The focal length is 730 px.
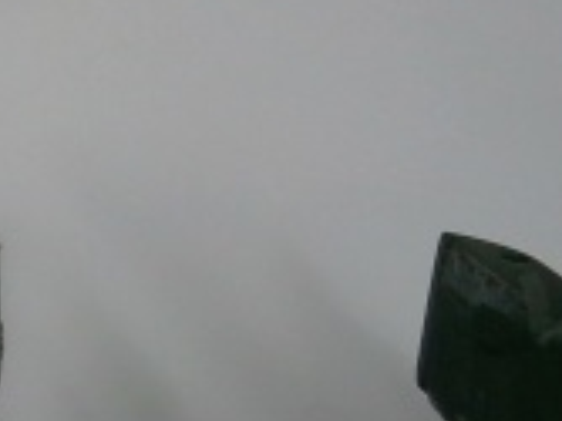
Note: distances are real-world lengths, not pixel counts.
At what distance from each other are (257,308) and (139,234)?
1.59 inches

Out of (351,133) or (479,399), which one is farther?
(351,133)

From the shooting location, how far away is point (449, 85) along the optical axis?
0.866 ft

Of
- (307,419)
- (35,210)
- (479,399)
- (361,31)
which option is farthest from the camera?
(361,31)

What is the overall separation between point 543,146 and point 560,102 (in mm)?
23

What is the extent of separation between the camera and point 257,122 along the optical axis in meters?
0.243

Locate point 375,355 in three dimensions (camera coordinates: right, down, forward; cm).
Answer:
(2.4, 3.8, 19.6)

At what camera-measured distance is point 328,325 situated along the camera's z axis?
200 mm

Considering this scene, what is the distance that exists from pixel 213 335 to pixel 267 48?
116 mm

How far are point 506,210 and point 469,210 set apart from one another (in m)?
0.011

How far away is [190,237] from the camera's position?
0.692 feet

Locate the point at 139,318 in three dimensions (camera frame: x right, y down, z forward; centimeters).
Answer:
(-3.8, 2.9, 19.2)

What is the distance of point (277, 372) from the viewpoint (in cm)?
18.9

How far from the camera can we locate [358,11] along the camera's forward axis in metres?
0.284

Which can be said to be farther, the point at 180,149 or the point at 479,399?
the point at 180,149

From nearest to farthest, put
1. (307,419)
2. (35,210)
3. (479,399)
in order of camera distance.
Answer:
(479,399) → (307,419) → (35,210)

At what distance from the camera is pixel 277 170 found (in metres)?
0.231

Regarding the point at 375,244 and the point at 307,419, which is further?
the point at 375,244

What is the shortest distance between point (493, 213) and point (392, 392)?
6.9 cm

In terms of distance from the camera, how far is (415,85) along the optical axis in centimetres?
26.2

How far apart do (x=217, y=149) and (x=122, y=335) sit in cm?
7.1

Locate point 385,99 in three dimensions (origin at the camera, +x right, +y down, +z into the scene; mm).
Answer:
(33, -36, 256)

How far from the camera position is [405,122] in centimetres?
25.1
